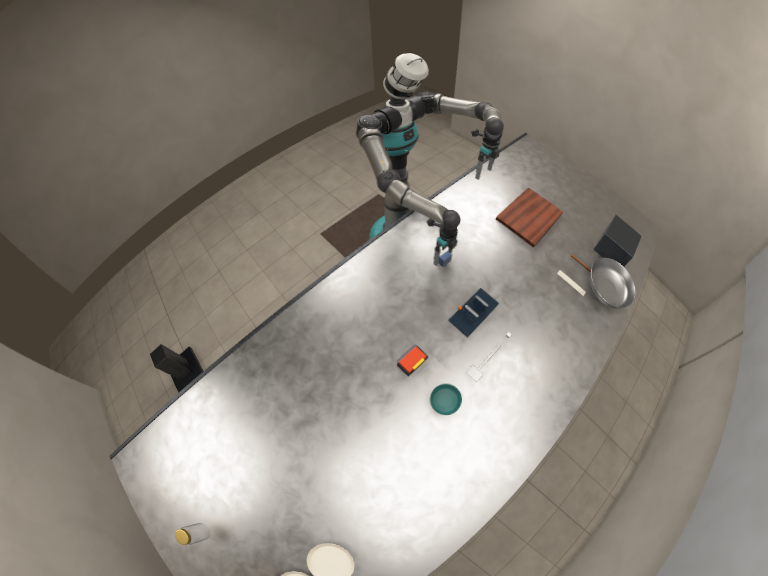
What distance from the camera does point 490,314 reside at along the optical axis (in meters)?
1.162

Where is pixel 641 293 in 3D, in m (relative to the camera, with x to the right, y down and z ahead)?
(2.270, 0.048, 2.087)

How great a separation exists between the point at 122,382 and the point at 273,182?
2357 mm

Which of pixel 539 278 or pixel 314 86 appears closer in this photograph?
pixel 539 278

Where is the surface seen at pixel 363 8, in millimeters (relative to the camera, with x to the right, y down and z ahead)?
(-249, -3396, 2700)

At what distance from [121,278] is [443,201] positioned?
3.136 m

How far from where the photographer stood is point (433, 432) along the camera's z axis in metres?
0.958

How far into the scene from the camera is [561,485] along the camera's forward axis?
4.798ft

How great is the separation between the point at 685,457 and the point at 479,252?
181.3 centimetres

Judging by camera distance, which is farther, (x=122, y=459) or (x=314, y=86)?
(x=314, y=86)

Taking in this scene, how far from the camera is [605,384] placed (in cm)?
175.7

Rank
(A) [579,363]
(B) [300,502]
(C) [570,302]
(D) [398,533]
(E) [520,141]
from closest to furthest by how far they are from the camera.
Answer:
(D) [398,533] < (B) [300,502] < (A) [579,363] < (C) [570,302] < (E) [520,141]

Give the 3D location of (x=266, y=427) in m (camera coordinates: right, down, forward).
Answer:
(-0.418, 0.496, 0.978)

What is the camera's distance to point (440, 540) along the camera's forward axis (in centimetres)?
76.8

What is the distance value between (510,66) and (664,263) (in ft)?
7.338

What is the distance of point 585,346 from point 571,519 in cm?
131.4

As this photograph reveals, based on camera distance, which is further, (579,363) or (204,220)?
(204,220)

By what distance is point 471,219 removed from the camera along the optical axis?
1403 mm

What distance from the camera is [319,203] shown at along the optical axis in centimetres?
266.8

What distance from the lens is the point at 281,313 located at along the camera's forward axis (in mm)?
1200

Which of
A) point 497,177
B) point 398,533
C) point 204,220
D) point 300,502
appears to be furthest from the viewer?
point 204,220

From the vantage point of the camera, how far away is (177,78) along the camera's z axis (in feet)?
6.586

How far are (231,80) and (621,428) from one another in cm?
457.6
